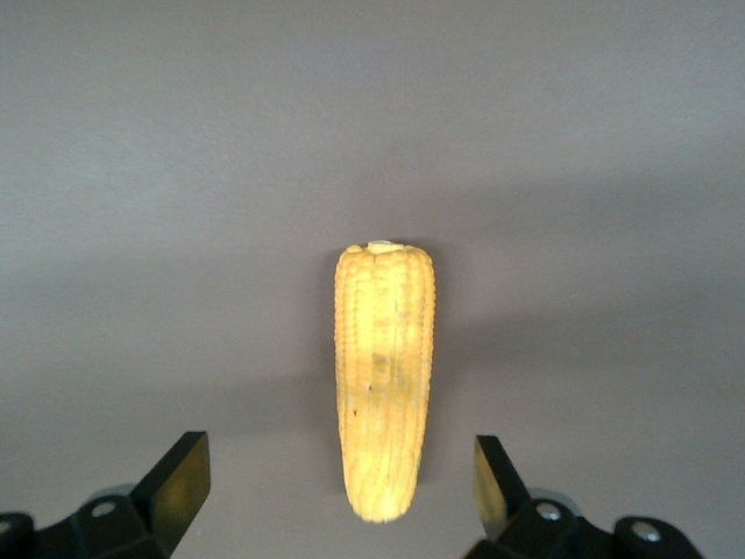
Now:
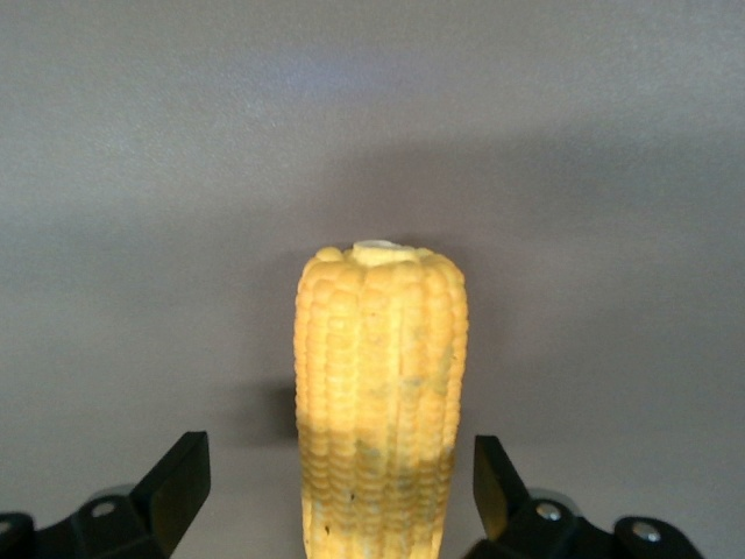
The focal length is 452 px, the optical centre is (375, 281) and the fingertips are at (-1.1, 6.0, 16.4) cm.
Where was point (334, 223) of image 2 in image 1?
[355, 231]
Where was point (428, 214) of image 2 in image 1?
[412, 225]
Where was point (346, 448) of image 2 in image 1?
[367, 358]
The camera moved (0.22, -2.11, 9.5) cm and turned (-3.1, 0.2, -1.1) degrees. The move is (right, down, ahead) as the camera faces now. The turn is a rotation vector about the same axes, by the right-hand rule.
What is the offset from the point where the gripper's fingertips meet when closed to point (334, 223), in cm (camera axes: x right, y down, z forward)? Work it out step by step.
Match in image 1: (355, 231)
Lens distortion: small
With the camera's turn undone = (355, 231) rotated by (3.1, -0.2, 1.1) degrees = (354, 206)
Parallax in x = 354 - 334 = 20 px
Pixels from centre = 354 - 375 = -21 px
Depth = (focal length × move right - pixels from centre × move ahead) / parallax = (452 × 0.22 - (-21) × 9.5) / 20 = (99.44 - (-199.5)) / 20 = 298.94 / 20 = 14.9 cm
Right of the camera = (x - centre x) × depth / focal length = (334 - 375) × 14.9 / 452 = -1.4 cm
Down from the camera = (y - centre y) × depth / focal length = (223 - 281) × 14.9 / 452 = -1.9 cm
Offset = (right, down, depth) - fingertips = (-1.4, -1.9, 14.9) - (-1.1, 6.0, 16.4) = (-0.3, -7.9, -1.5) cm
Between the fingers? no
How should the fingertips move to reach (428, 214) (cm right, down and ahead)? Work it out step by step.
Match in image 1: (412, 225)
Lens distortion: small
With the camera's turn undone = (412, 225) rotated by (3.1, -0.2, 1.1) degrees = (412, 201)
Parallax in x = 412 - 428 = -16 px
Pixels from centre = 412 - 375 = 37 px
Depth = (focal length × move right - pixels from centre × move ahead) / parallax = (452 × 0.22 - 37 × 9.5) / (-16) = (99.44 - 351.5) / (-16) = -252.06 / (-16) = 15.8 cm
Right of the camera = (x - centre x) × depth / focal length = (428 - 375) × 15.8 / 452 = 1.9 cm
Down from the camera = (y - centre y) × depth / focal length = (214 - 281) × 15.8 / 452 = -2.3 cm
Offset = (right, down, depth) - fingertips = (1.9, -2.3, 15.8) - (-1.1, 6.0, 16.4) = (3.0, -8.3, -0.6) cm
Between the fingers? no
